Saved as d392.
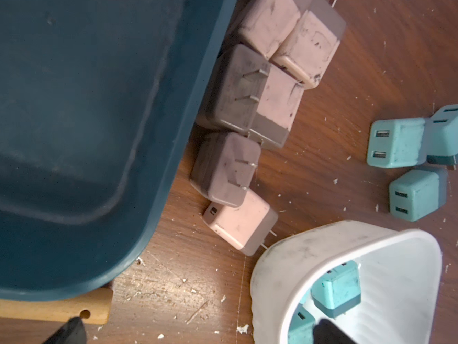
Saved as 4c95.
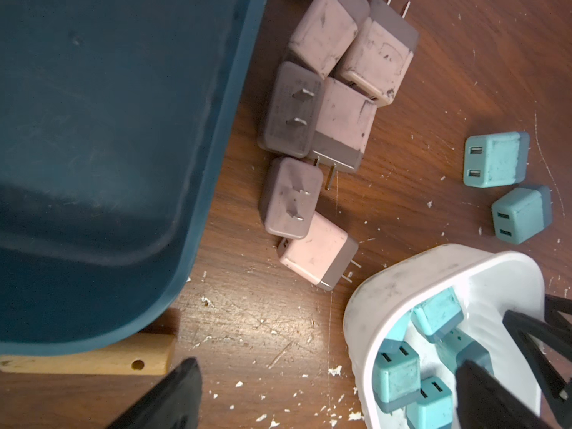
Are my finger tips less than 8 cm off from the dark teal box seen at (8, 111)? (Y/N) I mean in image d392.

N.

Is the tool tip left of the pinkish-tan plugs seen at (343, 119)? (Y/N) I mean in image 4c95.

Y.

